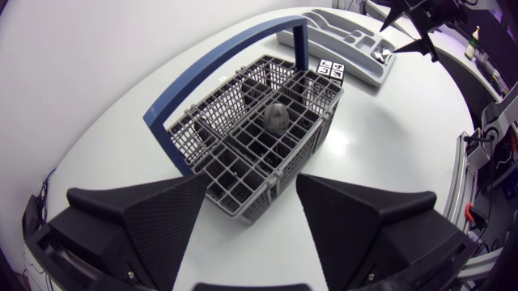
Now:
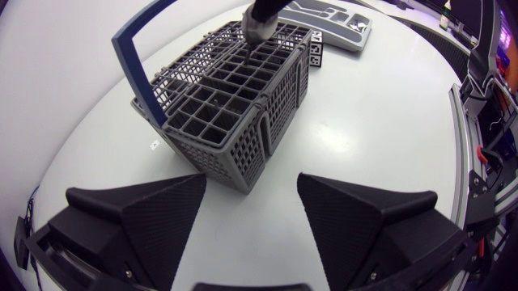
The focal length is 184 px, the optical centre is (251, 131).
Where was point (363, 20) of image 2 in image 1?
[389, 47]
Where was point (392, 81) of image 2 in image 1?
[403, 123]
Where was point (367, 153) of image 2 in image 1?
hidden
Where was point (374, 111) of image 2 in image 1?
[376, 156]
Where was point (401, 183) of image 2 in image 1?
hidden
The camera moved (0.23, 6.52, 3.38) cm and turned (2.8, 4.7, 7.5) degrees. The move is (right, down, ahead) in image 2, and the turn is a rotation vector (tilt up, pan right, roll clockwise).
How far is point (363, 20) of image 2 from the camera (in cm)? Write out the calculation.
In image 1: (389, 47)
Lens distortion: too large to triangulate
Depth by eye ~ 46.6 cm
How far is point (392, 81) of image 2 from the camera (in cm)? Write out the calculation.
In image 1: (403, 123)
Lens distortion: too large to triangulate
Depth by eye ~ 30.4 cm
